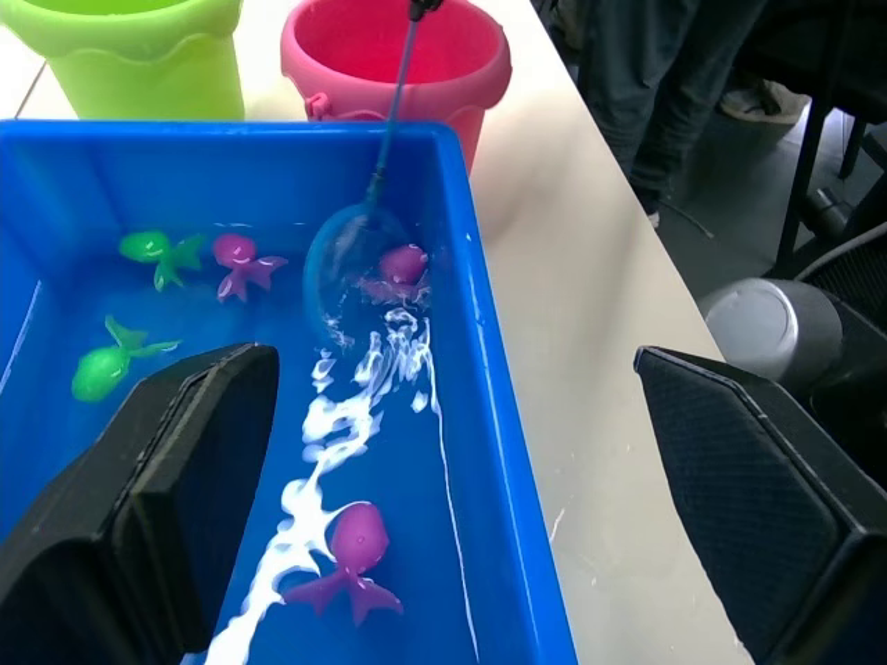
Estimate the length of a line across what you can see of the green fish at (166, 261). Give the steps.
Real span ≈ 3.3 cm
Edge pixels: (128, 258), (200, 264)
Span in pixels = √((200 − 128)² + (264 − 258)²) = 72 px
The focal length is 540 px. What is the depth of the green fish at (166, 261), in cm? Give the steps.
Depth = focal length × real span ÷ span in pixels = 540 × 3.3 ÷ 72 = 24.8 cm
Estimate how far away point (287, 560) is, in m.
0.167
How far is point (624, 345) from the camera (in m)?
0.259
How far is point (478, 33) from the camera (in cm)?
26.4
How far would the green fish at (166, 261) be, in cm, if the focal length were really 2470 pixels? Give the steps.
Depth = focal length × real span ÷ span in pixels = 2470 × 3.3 ÷ 72 = 113.2 cm
